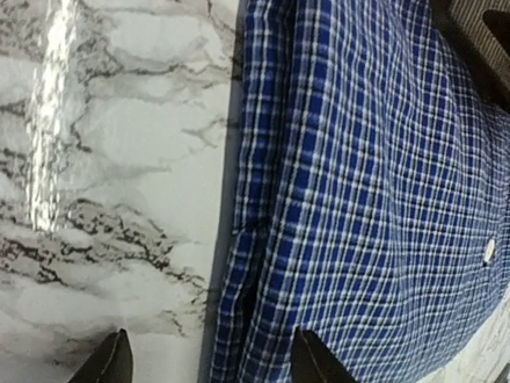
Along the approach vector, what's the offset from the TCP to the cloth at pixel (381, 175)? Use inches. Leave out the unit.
1.6
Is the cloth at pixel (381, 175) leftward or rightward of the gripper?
right
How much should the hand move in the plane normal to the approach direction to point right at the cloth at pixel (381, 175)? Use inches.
right by 2.2 / up by 1.2
